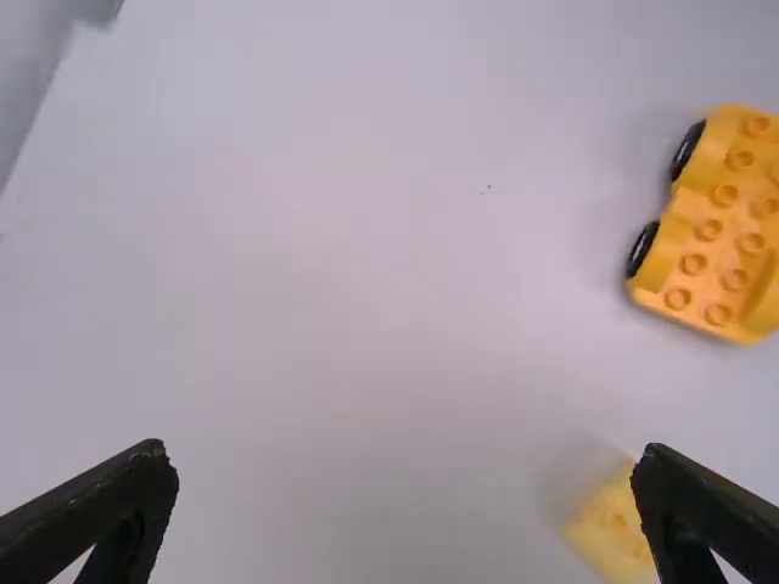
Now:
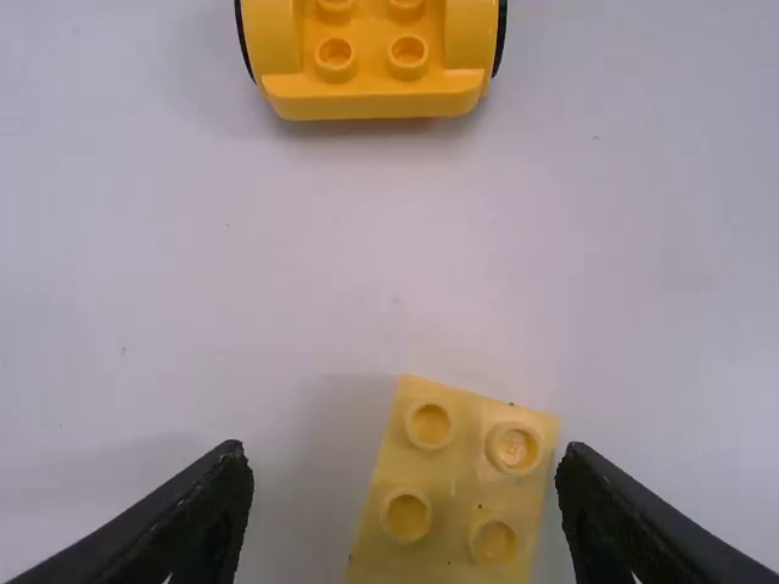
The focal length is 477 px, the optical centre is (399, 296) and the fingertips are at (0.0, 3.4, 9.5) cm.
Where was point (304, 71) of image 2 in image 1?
[659, 293]
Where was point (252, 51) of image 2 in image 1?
[638, 276]
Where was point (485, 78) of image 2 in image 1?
[760, 338]
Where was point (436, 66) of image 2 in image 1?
[734, 323]
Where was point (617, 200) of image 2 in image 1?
out of view
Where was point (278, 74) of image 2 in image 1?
[644, 289]
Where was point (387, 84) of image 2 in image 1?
[700, 321]
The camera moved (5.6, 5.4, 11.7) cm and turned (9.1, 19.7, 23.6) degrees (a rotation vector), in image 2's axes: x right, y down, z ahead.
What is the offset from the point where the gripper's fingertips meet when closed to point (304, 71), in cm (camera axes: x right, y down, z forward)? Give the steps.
Match in image 1: (659, 293)
Lens distortion: small
Without the rotation = (659, 293) rotated by (-9.1, -19.7, -23.6) degrees = (472, 303)
Disparity in y = 303 - 71 = 232 px
Pixels from centre = 303 - 296 = 7 px
Depth = (focal length × move down - pixels from centre × move ahead) / disparity = (477 × 5.4 - 7 × 11.7) / 232 = (2575.8 - 81.9) / 232 = 2493.9 / 232 = 10.7 cm
Right of the camera = (x - centre x) × depth / focal length = (304 - 399) × 10.7 / 477 = -2.1 cm
Down from the camera = (y - centre y) × depth / focal length = (71 - 296) × 10.7 / 477 = -5.0 cm
Offset = (right, down, depth) - fingertips = (-2.1, -5.0, 10.7) - (0.0, 3.4, 9.5) = (-2.1, -8.4, 1.2) cm
If I closed now, would that point be between the fingertips? no
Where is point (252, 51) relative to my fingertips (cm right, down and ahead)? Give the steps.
Match in image 1: (638, 276)
Lens distortion: small
Without the rotation = (638, 276) rotated by (-9.1, -19.7, -23.6) degrees = (450, 296)
Disparity in y = 296 - 51 = 245 px
Pixels from centre = 296 - 296 = 0 px
Depth = (focal length × move down - pixels from centre × move ahead) / disparity = (477 × 5.4 - 0 × 11.7) / 245 = (2575.8 - 0) / 245 = 2575.8 / 245 = 10.5 cm
Right of the camera = (x - centre x) × depth / focal length = (252 - 399) × 10.5 / 477 = -3.2 cm
Down from the camera = (y - centre y) × depth / focal length = (51 - 296) × 10.5 / 477 = -5.4 cm
Offset = (right, down, depth) - fingertips = (-3.2, -5.4, 10.5) - (0.0, 3.4, 9.5) = (-3.2, -8.8, 1.0) cm
If I closed now, would that point be between the fingertips? no
